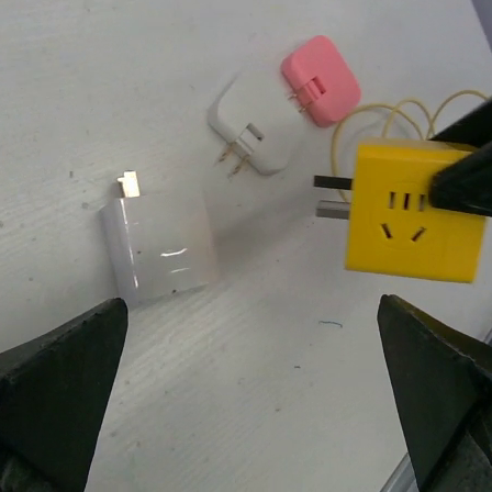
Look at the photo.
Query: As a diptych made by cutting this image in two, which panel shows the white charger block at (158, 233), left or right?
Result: left
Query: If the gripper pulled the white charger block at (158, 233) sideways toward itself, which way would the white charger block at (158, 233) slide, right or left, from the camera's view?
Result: right
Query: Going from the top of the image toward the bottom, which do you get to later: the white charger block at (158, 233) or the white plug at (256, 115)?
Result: the white charger block
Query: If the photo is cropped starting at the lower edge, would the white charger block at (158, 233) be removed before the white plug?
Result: yes
